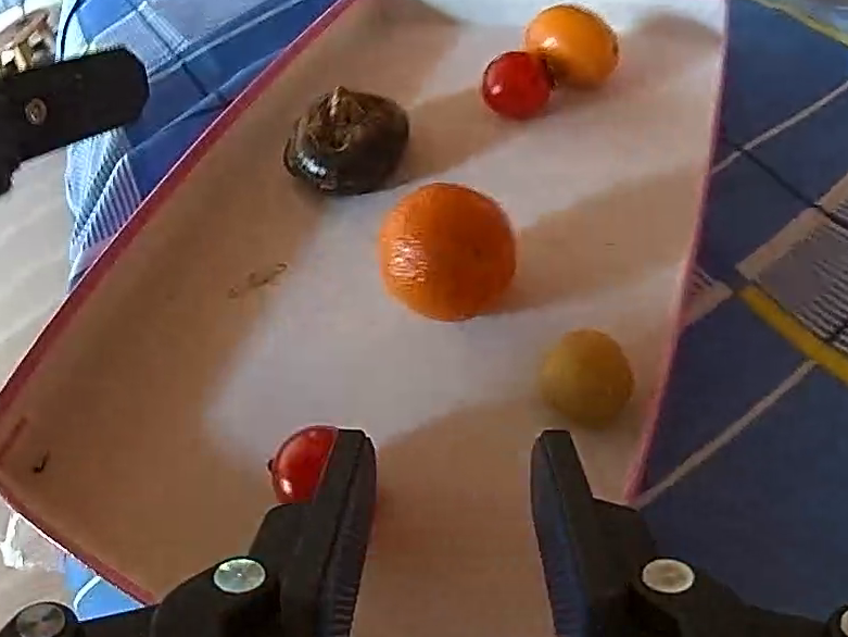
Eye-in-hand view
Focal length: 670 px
(1) To move the yellowish fruit @ (583, 377) toward the middle of the image, do I slide it left or right?
Solution: left
(2) Which direction should the red tomato @ (517, 83) be pushed, toward the camera or away from the camera, so it ends up the same distance from the lens as the yellowish fruit @ (583, 377)?
Solution: toward the camera
(3) If the yellowish fruit @ (583, 377) were pushed sideways until it fit snugly against the orange @ (444, 235), which way would it travel in the photo, left or right?
Solution: left
(4) Suppose a cable pulls the red tomato @ (517, 83) and the yellowish fruit @ (583, 377) toward the lens at the same speed. Does the yellowish fruit @ (583, 377) arrive first?
Solution: yes
